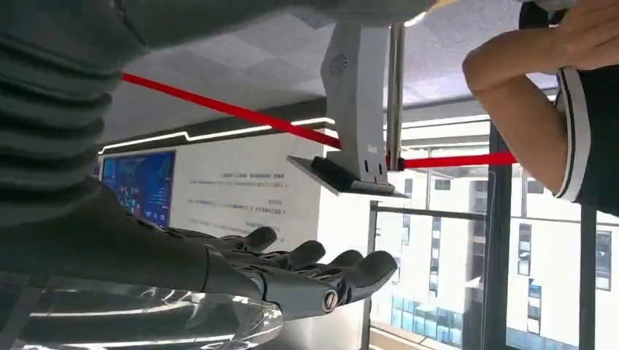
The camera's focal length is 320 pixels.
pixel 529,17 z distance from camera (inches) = 28.3
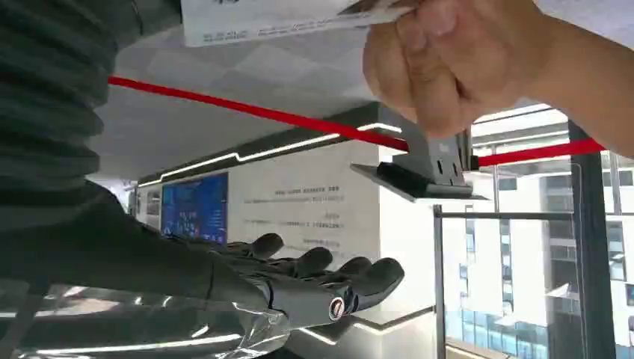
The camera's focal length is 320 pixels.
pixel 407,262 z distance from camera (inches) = 134.0
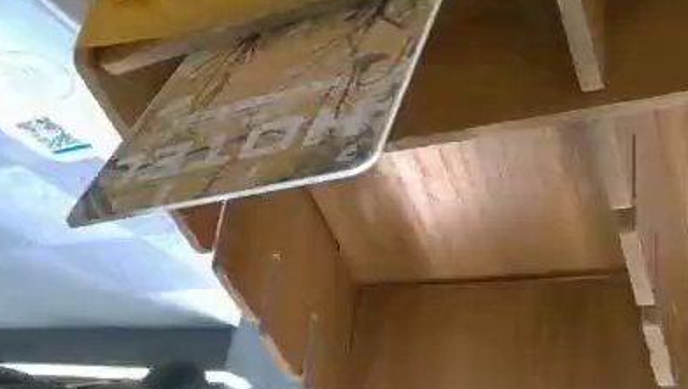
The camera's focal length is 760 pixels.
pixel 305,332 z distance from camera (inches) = 8.9
